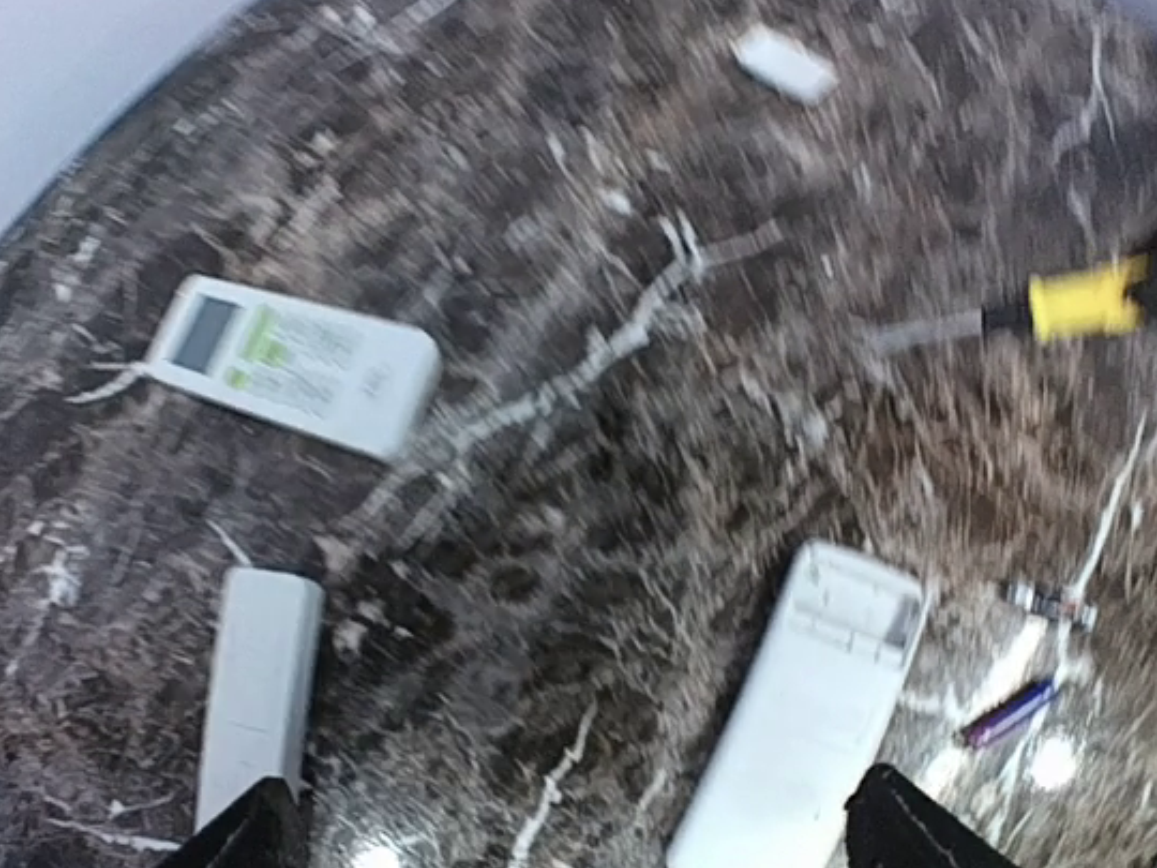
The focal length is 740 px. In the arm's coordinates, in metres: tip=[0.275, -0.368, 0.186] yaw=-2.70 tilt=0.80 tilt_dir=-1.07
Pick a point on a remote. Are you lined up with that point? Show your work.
Remote: at (761, 828)
Where the gripper would land if lowered vertically: (606, 750)
Error right in the picture ≈ 0.053 m
Error up in the picture ≈ -0.029 m
Picture right, in the arm's axes = (cos(yaw), sin(yaw)) = (cos(-2.70), sin(-2.70)) = (-0.904, -0.427)
Picture up, in the arm's axes = (-sin(yaw), cos(yaw)) = (0.427, -0.904)
Move = error right × picture right + error up × picture up = 0.053 × (-0.904, -0.427) + (-0.029) × (0.427, -0.904) = (-0.060, 0.004) m
New position = tip + move = (0.275, -0.368) + (-0.060, 0.004) = (0.215, -0.364) m
Distance to move = √((-0.060)² + 0.004²) = 0.060 m
Lined up (within 0.02 m)? 0.060 ≥ 0.02, so no
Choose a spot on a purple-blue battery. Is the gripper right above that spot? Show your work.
Purple-blue battery: at (1003, 716)
Where the gripper would land if lowered vertically: (606, 750)
Error right in the picture ≈ 0.152 m
Error up in the picture ≈ -0.002 m
Picture right, in the arm's axes = (cos(yaw), sin(yaw)) = (cos(-2.70), sin(-2.70)) = (-0.904, -0.427)
Picture up, in the arm's axes = (-sin(yaw), cos(yaw)) = (0.427, -0.904)
Move = error right × picture right + error up × picture up = 0.152 × (-0.904, -0.427) + (-0.002) × (0.427, -0.904) = (-0.138, -0.063) m
New position = tip + move = (0.275, -0.368) + (-0.138, -0.063) = (0.137, -0.431) m
Distance to move = √((-0.138)² + (-0.063)²) = 0.152 m
Lined up (within 0.02 m)? 0.152 ≥ 0.02, so no
